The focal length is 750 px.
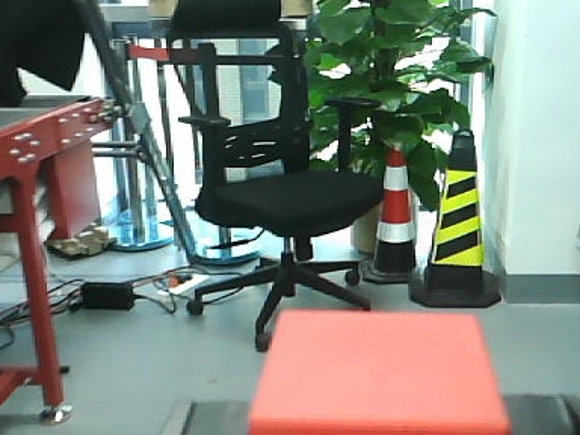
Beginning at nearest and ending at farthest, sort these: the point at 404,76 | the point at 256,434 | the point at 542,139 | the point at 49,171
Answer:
the point at 256,434
the point at 49,171
the point at 542,139
the point at 404,76

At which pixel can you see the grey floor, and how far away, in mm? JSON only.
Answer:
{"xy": [156, 358], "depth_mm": 2337}

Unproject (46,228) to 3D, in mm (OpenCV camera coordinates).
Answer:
(-642, 32, 2060)

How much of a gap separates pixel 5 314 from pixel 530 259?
1.828 meters

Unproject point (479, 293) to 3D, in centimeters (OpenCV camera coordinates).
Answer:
(67.3, 27.1, 258.7)

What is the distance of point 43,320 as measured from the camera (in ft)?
6.414

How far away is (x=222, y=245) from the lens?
3.140 metres

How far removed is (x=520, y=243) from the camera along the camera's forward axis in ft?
8.222

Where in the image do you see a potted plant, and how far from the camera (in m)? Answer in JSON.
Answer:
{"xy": [381, 27], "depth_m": 2.757}

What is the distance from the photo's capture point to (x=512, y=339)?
2.313 meters

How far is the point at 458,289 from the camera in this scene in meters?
2.610

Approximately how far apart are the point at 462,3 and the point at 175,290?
180.9 cm

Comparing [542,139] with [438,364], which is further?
[542,139]

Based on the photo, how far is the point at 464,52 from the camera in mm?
2977

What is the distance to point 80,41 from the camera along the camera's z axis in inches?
85.22

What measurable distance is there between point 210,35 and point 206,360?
42.70 inches

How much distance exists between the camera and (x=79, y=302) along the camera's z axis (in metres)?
2.768

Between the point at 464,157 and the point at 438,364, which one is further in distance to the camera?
the point at 464,157

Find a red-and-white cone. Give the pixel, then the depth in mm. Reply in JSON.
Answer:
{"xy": [396, 218], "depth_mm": 2816}

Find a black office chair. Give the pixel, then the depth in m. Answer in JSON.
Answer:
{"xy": [280, 194], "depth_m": 2.372}

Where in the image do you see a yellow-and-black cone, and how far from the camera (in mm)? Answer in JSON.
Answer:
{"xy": [456, 224], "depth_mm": 2557}

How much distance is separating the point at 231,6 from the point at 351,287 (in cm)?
108.8
